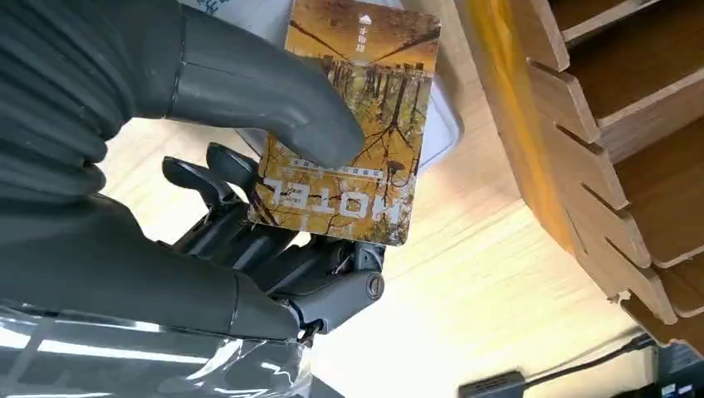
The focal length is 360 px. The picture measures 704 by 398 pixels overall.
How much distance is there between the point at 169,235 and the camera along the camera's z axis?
0.235 m

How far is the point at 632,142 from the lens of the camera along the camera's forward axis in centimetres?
16.7

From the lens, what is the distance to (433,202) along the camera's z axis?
0.248 metres

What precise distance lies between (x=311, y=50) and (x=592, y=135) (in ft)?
0.336

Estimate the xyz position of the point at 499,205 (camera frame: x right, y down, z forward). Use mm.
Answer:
(107, 3, 261)

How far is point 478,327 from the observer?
0.343 metres

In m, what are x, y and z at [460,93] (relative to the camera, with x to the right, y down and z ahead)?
(0.062, -0.062, 0.206)

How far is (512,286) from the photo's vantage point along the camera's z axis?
31.9cm

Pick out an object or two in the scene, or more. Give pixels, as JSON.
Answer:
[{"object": "card", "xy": [357, 116]}]

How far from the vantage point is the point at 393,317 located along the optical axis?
315 millimetres

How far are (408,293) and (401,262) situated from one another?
0.038 m

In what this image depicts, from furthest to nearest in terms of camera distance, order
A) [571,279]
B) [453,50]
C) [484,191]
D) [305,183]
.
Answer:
[571,279], [484,191], [453,50], [305,183]

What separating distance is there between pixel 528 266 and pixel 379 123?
9.69 inches

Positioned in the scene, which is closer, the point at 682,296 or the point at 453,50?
the point at 682,296

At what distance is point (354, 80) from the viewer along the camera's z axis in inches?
4.95

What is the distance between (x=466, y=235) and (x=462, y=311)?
93 mm

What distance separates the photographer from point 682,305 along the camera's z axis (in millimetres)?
130

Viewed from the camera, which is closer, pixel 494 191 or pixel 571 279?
pixel 494 191
